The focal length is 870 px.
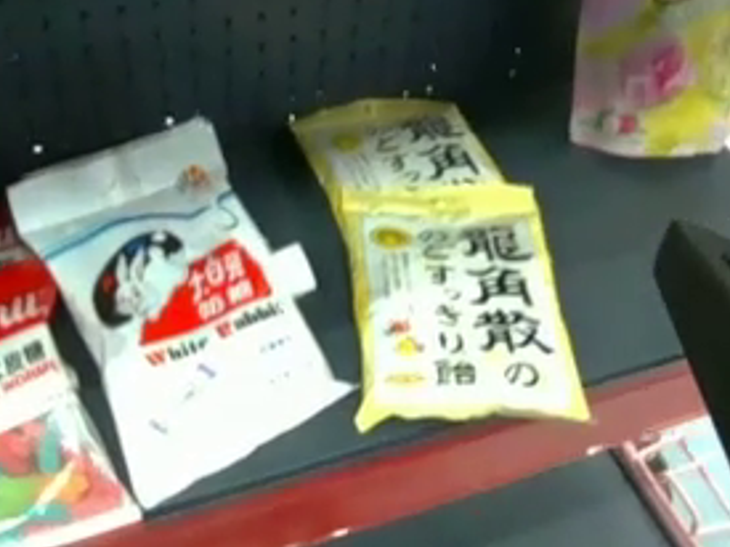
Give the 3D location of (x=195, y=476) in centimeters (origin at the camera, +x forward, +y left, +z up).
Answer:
(46.4, 9.2, -11.0)

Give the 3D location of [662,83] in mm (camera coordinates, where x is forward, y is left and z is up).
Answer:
(661, -213, 137)

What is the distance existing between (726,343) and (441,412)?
383mm

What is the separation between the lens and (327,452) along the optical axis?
1.595 feet

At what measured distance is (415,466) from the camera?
0.497 m

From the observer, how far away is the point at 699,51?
2.152 feet

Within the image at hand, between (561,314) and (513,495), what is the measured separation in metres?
0.429

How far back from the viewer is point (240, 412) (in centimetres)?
48.0

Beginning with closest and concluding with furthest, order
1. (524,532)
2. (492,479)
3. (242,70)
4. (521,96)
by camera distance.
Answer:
(492,479) < (242,70) < (521,96) < (524,532)

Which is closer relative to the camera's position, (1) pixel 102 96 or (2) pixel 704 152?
(1) pixel 102 96

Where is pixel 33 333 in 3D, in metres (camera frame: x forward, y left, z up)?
(0.457, 0.181, -0.033)

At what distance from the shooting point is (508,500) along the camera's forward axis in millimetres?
922

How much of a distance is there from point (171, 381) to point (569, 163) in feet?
1.196

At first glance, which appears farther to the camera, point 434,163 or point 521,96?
point 521,96

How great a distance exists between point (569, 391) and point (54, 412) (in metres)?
0.288

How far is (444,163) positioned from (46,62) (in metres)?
0.285

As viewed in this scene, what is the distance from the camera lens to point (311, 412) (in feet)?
1.626

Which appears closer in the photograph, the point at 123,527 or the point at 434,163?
the point at 123,527

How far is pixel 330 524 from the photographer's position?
0.495 metres

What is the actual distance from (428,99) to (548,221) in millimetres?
151

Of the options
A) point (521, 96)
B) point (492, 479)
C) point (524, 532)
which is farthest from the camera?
point (524, 532)

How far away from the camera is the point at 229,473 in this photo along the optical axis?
46.9 cm

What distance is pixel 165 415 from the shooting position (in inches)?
18.40
